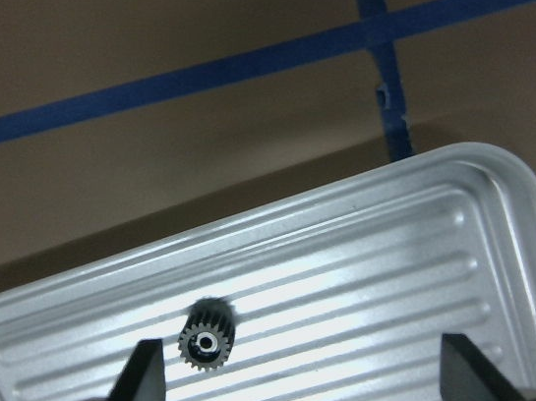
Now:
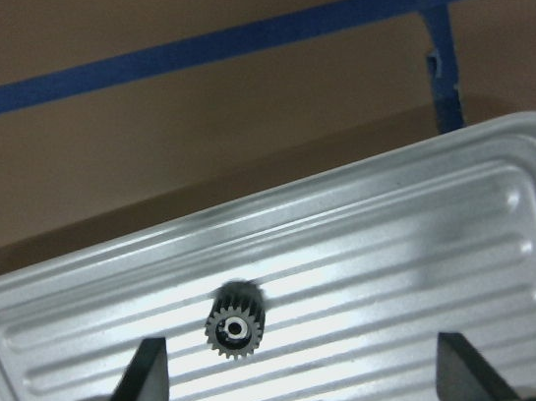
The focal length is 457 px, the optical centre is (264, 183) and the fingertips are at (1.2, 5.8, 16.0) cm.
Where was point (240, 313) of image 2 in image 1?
[209, 328]
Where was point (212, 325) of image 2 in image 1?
[185, 341]
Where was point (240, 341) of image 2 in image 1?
[210, 354]
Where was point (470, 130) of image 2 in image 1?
[419, 157]
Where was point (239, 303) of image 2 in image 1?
[209, 319]
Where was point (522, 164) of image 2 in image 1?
[467, 188]
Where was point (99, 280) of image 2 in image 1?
[81, 298]
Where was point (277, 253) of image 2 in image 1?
[244, 272]
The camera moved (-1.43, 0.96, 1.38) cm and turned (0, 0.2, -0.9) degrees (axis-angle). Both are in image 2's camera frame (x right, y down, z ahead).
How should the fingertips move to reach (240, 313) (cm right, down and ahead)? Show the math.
Same point in image 1: (209, 328)
Lens distortion: small
With the camera's turn undone = (209, 328) rotated by (0, -0.2, 0.9) degrees = (205, 327)
Disparity in x = 205 − 240 = -35 px
Pixels from centre = 205 − 264 = -59 px
Depth = (focal length × move right − pixels from centre × move ahead) ÷ disparity = (457 × (-1.43) − (-59) × 1.38) ÷ (-35) = (-653.51 − (-81.42)) ÷ (-35) = -572.09 ÷ (-35) = 16.3 cm
Right of the camera = (x − centre x) × depth ÷ focal length = (240 − 264) × 16.3 ÷ 457 = -0.9 cm
Down from the camera = (y − centre y) × depth ÷ focal length = (313 − 183) × 16.3 ÷ 457 = 4.6 cm
From the fingertips = (right, down, depth) − fingertips = (-0.9, 4.6, 16.3) − (1.2, 5.8, 16.0) = (-2.1, -1.2, 0.3) cm
Would closing now pinch that exact spot? maybe
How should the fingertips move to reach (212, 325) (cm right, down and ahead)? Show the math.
Same point in image 1: (185, 341)
Lens distortion: small
With the camera's turn undone = (185, 341) rotated by (0, -0.2, 0.9) degrees = (181, 340)
Disparity in x = 181 − 212 = -31 px
Pixels from centre = 181 − 264 = -83 px
Depth = (focal length × move right − pixels from centre × move ahead) ÷ disparity = (457 × (-1.43) − (-83) × 1.38) ÷ (-31) = (-653.51 − (-114.54)) ÷ (-31) = -538.97 ÷ (-31) = 17.4 cm
Right of the camera = (x − centre x) × depth ÷ focal length = (212 − 264) × 17.4 ÷ 457 = -2.0 cm
Down from the camera = (y − centre y) × depth ÷ focal length = (325 − 183) × 17.4 ÷ 457 = 5.4 cm
From the fingertips = (right, down, depth) − fingertips = (-2.0, 5.4, 17.4) − (1.2, 5.8, 16.0) = (-3.2, -0.4, 1.4) cm
Would closing now pinch that exact spot? maybe
